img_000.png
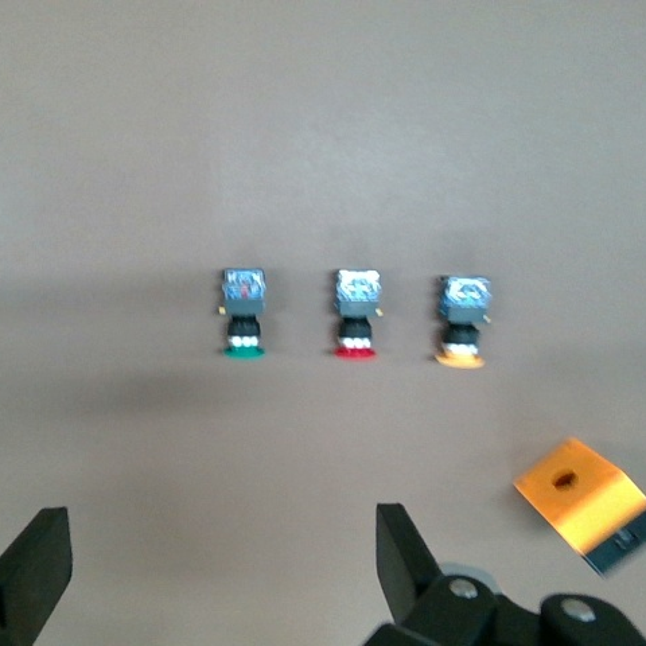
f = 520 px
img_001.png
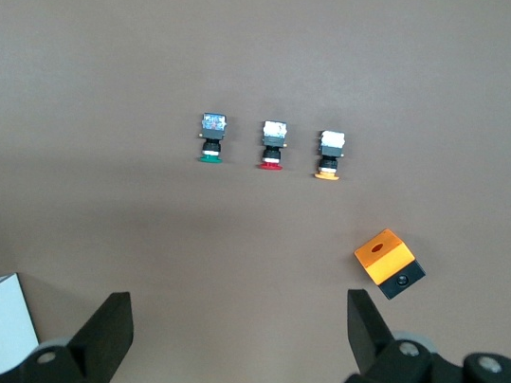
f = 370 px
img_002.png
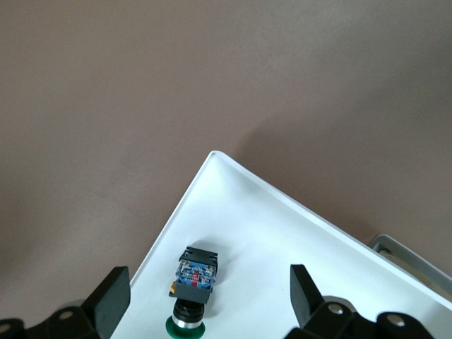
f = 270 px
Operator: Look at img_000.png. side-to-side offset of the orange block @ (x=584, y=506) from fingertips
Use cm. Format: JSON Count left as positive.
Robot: {"left_cm": -27.9}
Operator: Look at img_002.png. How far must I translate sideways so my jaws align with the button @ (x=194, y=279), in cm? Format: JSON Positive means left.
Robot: {"left_cm": 1.8}
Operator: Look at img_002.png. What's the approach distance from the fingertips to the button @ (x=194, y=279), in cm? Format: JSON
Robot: {"result_cm": 7.8}
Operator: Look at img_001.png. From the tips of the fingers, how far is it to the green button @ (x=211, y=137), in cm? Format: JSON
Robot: {"result_cm": 43.2}
